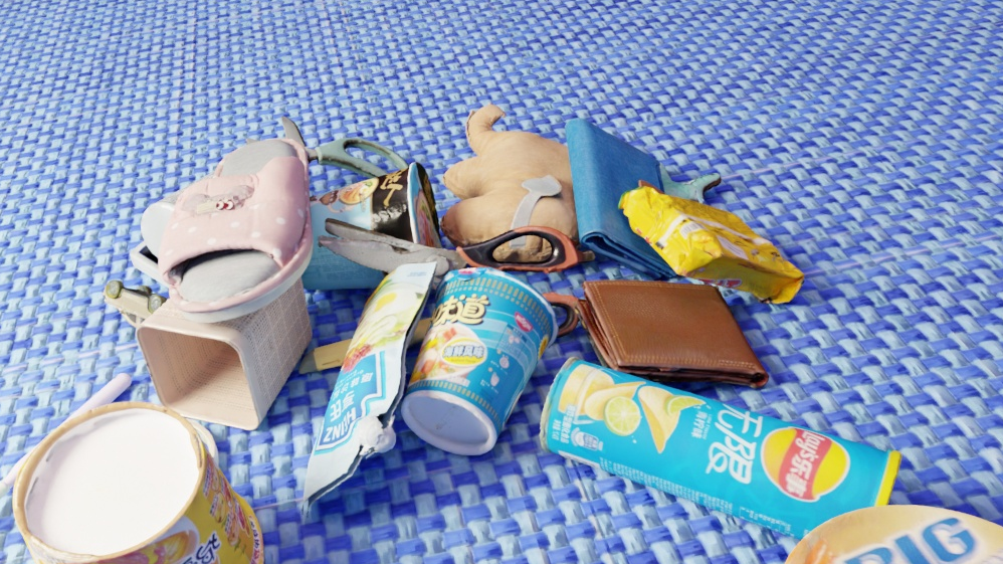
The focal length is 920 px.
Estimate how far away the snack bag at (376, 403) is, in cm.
65.7
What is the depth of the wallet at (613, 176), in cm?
79.0
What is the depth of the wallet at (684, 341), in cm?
69.4
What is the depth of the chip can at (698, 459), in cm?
59.2
